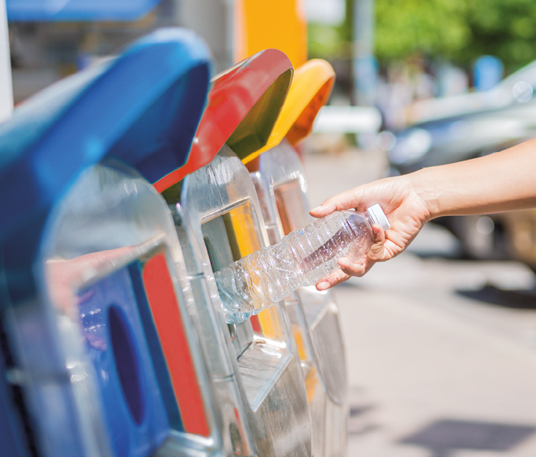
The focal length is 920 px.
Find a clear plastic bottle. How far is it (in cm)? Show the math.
Pixel: (295, 261)
Edges: (222, 302), (384, 213)
Span in pixels = sqrt((384 - 222)^2 + (302 - 213)^2) = 185 px
Real span: about 21.7 cm
Depth = focal length * real span / span in pixels = 920 * 21.7 / 185 = 107.9 cm
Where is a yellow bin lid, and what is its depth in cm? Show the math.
Pixel: (301, 104)
Edges: (246, 163), (328, 62)
Span in pixels = sqrt((328 - 246)^2 + (163 - 62)^2) = 130 px
Real span: about 16.1 cm
Depth = focal length * real span / span in pixels = 920 * 16.1 / 130 = 113.9 cm
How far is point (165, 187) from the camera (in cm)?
88.1
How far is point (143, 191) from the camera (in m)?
0.82
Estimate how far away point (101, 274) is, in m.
0.78
